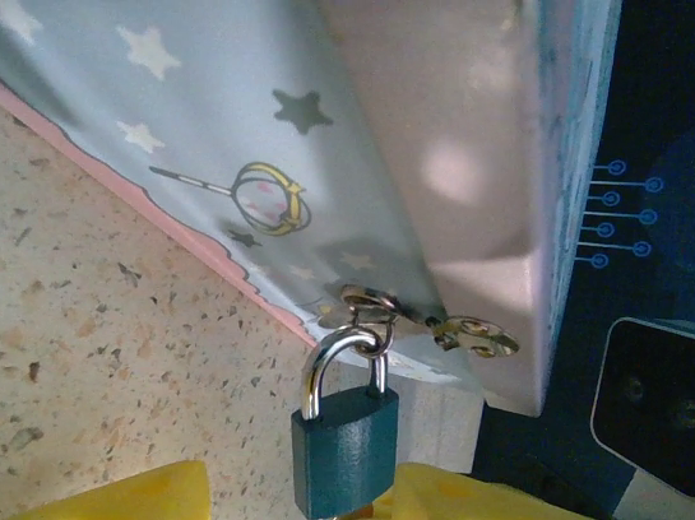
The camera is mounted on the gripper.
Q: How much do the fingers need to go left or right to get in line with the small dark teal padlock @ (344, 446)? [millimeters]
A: Right by 9 mm
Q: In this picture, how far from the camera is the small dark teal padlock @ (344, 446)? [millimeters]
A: About 104 mm
